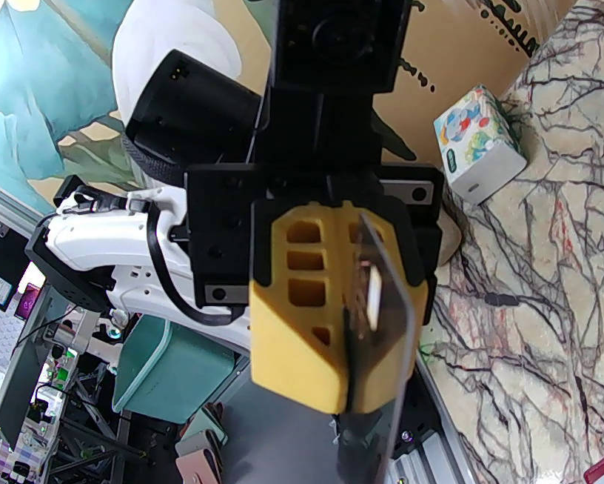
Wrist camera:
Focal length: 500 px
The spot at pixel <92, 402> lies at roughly 141.5 in from the camera.
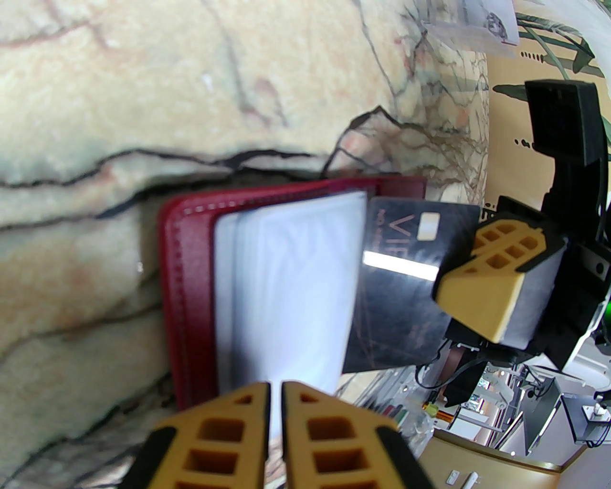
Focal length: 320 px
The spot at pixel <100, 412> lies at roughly 2.5 in from the camera.
